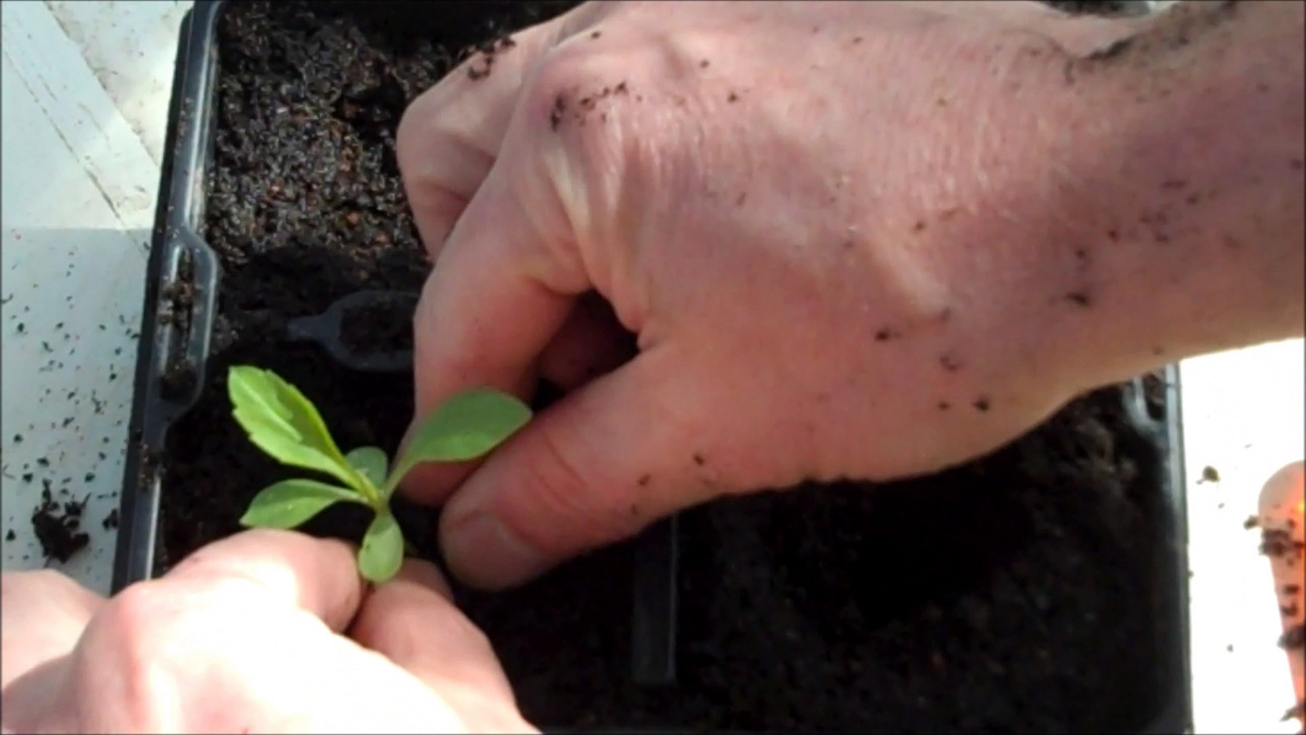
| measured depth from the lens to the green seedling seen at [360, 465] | 414 millimetres. |
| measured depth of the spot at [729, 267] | 356 millimetres. |
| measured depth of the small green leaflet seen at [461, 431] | 388 millimetres. |
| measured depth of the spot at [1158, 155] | 339 millimetres. |
